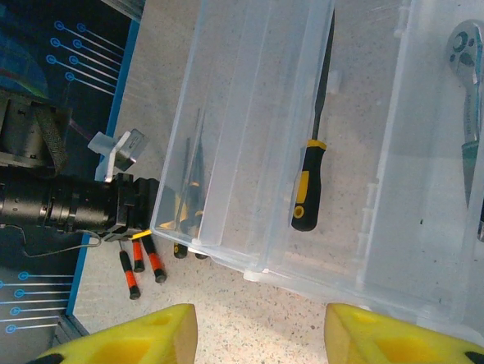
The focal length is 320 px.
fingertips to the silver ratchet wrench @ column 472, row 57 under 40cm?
yes
